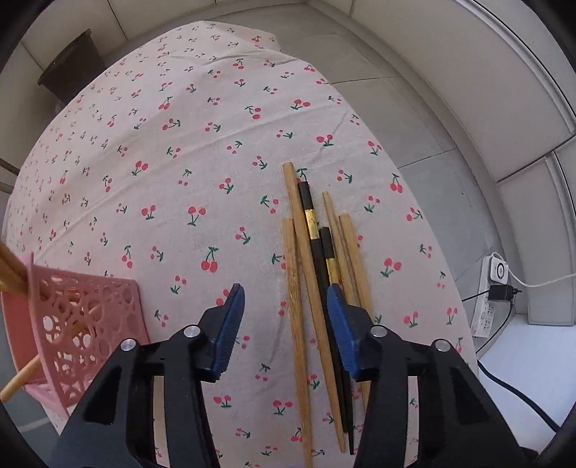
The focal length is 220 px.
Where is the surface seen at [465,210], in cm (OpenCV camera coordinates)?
(45.7, -6.2, 43.4)

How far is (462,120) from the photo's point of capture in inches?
14.87

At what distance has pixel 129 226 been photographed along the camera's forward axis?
145mm

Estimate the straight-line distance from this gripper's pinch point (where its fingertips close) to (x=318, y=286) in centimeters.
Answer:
2.1

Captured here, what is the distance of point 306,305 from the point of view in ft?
0.45

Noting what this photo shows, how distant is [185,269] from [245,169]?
8.4 cm

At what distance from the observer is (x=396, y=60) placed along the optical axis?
481 millimetres

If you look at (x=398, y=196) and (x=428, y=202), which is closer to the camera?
(x=398, y=196)

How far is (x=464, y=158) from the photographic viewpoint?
1.525ft

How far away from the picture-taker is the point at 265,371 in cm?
13.0

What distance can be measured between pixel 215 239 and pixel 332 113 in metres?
0.14

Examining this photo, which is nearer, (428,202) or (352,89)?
(428,202)

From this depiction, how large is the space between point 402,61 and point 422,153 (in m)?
0.33

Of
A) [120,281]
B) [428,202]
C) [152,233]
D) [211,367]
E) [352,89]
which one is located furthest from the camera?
[352,89]

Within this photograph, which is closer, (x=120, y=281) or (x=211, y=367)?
(x=211, y=367)

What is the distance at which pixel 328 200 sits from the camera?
0.15 m

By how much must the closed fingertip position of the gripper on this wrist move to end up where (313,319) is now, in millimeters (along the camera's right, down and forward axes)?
(17, 19, 4)

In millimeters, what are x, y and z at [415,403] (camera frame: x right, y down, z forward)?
(107, 142, 122)

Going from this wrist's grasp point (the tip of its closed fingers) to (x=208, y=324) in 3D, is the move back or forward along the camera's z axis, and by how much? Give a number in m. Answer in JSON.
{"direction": "back", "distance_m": 0.047}

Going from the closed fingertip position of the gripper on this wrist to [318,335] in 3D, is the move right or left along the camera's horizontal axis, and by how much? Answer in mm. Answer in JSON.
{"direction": "right", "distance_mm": 20}

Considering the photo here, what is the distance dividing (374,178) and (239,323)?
137mm

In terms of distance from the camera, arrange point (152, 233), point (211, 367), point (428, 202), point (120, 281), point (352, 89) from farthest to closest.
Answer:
point (352, 89), point (428, 202), point (152, 233), point (120, 281), point (211, 367)

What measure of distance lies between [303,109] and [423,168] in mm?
427

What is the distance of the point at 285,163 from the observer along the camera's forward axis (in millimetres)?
152

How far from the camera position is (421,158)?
0.46 m

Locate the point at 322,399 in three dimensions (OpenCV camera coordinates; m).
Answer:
(0.025, 0.117, 0.126)

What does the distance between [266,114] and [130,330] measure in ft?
0.64
